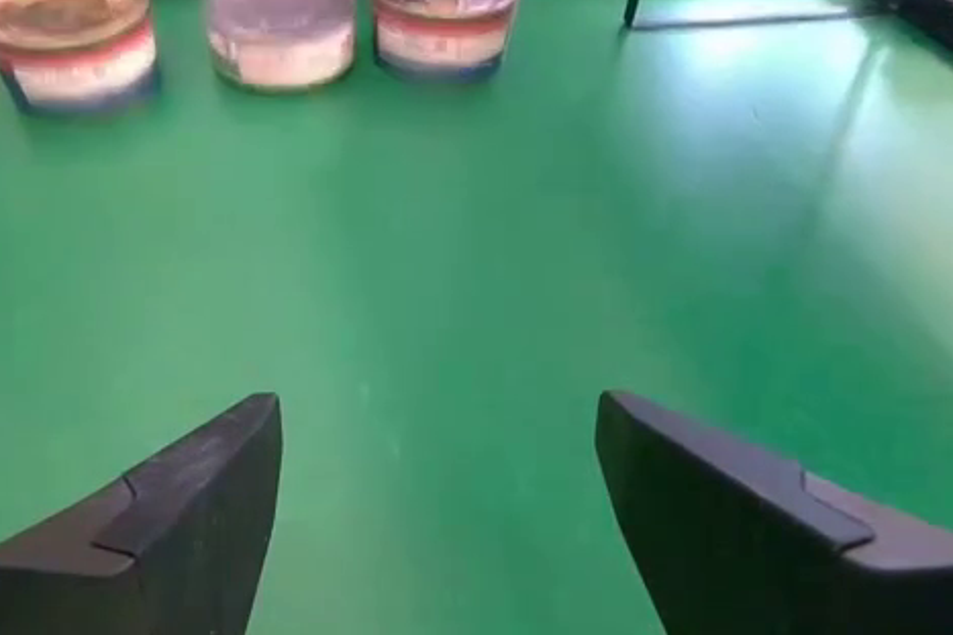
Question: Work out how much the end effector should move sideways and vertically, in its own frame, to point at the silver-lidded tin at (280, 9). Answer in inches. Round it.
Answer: Left: 3 in; up: 3 in

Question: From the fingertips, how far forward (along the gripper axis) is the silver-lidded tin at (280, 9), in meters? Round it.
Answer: 0.30 m

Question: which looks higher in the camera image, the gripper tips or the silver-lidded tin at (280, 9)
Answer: The silver-lidded tin at (280, 9)

